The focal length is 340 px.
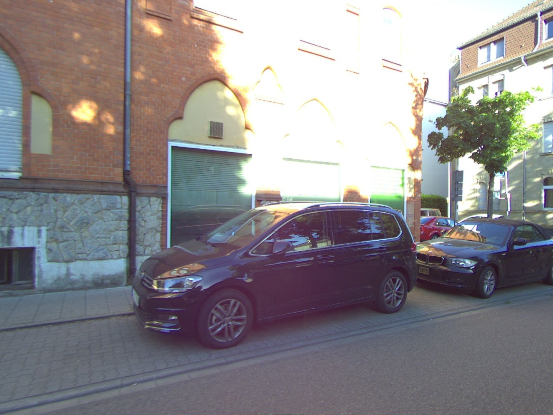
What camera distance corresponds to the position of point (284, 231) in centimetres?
569

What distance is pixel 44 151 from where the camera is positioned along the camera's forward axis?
5.98m

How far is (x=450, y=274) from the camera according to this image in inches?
249

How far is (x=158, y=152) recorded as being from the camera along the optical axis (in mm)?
7085

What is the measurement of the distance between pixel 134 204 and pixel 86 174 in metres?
0.99

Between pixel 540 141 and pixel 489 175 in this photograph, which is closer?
pixel 489 175

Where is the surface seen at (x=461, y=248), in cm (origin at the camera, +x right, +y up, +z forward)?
(354, -75, 641)

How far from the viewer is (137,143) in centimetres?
683

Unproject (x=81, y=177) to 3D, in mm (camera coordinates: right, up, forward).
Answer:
(-3483, 504, 6170)

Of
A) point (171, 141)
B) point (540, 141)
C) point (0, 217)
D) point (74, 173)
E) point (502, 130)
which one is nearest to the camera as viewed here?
point (0, 217)

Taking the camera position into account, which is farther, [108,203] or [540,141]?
[540,141]

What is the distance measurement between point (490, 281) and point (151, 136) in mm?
7252

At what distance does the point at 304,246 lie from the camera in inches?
202

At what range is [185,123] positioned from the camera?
7394 millimetres

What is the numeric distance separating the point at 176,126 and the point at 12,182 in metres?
3.01

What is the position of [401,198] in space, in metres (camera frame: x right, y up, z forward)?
(3.97, 0.27, 10.66)

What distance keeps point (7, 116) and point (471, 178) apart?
28302 millimetres

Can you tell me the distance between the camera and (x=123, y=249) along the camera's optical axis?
6.45 m

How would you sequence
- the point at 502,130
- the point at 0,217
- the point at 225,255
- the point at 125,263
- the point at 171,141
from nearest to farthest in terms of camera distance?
the point at 225,255, the point at 0,217, the point at 125,263, the point at 171,141, the point at 502,130

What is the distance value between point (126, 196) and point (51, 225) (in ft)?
4.30

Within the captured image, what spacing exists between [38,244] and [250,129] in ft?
15.5

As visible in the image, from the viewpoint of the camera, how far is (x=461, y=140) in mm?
14368

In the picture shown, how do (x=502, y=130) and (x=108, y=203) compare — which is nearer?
(x=108, y=203)
